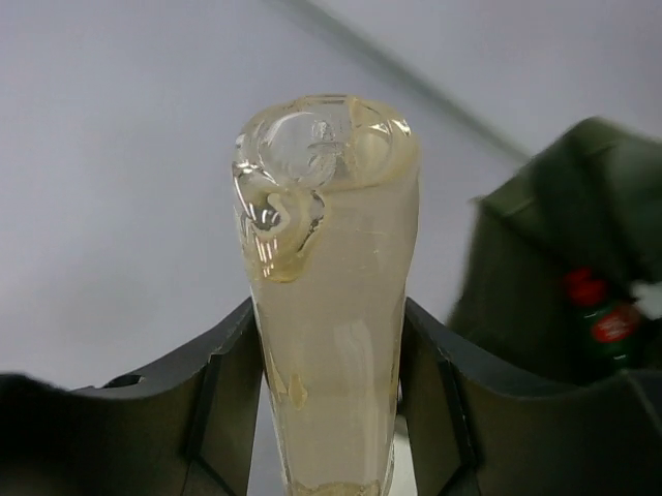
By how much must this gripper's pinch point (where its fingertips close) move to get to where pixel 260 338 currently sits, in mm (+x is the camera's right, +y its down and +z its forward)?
(-21, 7, -24)

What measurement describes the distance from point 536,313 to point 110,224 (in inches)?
23.13

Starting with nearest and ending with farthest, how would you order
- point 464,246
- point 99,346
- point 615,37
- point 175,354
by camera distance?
1. point 175,354
2. point 615,37
3. point 99,346
4. point 464,246

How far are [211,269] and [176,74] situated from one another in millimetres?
303

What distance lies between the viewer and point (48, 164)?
574 millimetres

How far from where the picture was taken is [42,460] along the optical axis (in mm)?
41

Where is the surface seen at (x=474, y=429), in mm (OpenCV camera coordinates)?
(22, 28, 63)

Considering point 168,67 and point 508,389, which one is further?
point 168,67

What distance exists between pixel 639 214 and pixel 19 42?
72.6 cm

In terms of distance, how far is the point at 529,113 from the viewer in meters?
0.502

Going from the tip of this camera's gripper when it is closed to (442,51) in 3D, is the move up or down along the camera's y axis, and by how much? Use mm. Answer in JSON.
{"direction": "up", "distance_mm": 259}

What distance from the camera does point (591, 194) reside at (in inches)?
11.49

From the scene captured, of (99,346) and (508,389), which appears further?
(99,346)

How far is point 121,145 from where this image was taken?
593mm

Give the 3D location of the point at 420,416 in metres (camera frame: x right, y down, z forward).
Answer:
(0.022, 0.042, 0.103)

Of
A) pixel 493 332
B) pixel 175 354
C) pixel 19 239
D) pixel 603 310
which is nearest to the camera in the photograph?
pixel 175 354

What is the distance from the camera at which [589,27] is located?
1.310 feet

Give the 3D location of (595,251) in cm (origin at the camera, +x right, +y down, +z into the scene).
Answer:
(20.7, -0.1, 31.9)

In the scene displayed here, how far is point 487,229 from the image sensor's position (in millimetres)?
346

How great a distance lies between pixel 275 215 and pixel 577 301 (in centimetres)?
36.0

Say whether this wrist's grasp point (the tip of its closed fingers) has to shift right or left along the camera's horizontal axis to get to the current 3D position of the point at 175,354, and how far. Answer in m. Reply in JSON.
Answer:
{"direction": "left", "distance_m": 0.035}

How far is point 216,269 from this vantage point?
26.77 inches

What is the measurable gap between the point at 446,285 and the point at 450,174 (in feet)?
0.704

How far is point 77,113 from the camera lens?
0.567 metres

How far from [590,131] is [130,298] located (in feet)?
2.121

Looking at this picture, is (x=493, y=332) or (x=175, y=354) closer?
(x=175, y=354)

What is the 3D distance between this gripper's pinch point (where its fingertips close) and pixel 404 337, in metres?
0.038
